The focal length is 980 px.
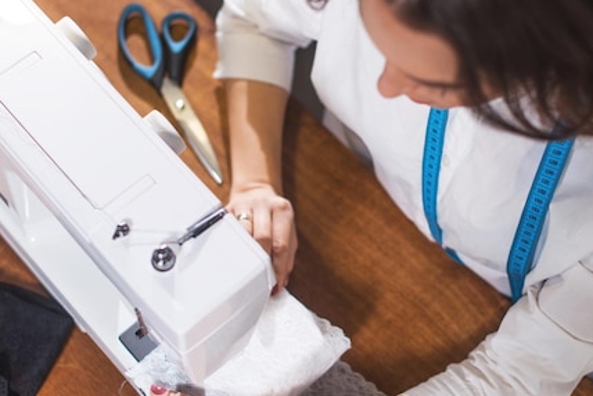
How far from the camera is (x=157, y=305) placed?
3.07ft

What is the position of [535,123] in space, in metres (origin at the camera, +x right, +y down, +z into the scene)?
(0.25, -0.08, 1.04)

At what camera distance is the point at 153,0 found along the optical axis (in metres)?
1.48

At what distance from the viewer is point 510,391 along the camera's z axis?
1.21 m

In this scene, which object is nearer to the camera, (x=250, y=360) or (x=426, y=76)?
(x=426, y=76)

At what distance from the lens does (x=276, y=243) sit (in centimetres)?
128

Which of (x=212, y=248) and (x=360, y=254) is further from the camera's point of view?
(x=360, y=254)

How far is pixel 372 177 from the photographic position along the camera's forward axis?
55.4 inches

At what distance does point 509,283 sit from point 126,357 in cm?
52

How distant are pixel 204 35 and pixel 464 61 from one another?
0.69 meters

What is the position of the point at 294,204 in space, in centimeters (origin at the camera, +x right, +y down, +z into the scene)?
(0, 1, 139)

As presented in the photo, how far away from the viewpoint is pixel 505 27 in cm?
82

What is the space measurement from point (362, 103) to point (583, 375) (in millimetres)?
469

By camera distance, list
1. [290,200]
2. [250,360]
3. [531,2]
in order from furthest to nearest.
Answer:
[290,200], [250,360], [531,2]

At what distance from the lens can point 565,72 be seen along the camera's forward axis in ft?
2.91

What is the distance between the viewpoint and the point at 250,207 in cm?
130

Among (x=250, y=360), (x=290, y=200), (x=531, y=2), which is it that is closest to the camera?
(x=531, y=2)

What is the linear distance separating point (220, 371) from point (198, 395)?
4 cm

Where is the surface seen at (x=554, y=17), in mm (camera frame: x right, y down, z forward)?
(221, -155, 831)

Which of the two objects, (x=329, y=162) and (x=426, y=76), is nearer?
(x=426, y=76)

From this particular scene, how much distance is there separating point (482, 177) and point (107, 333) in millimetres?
500

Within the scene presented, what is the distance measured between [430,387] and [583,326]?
21 cm

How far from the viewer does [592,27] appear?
850 millimetres
